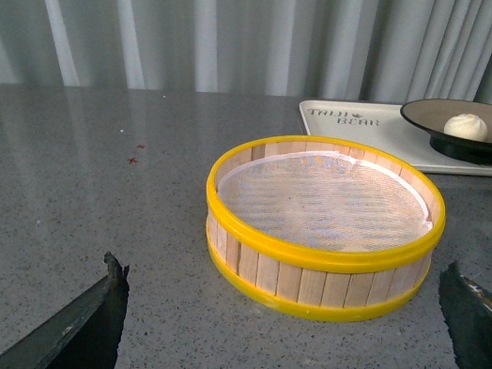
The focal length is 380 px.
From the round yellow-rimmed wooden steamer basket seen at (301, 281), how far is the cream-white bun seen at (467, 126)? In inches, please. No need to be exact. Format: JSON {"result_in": 16}
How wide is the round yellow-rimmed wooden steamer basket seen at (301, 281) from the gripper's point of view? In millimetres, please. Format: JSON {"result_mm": 200}
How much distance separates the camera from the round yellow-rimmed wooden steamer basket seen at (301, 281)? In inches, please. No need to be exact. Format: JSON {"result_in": 11}
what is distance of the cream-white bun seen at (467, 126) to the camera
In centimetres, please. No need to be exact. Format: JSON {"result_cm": 54}
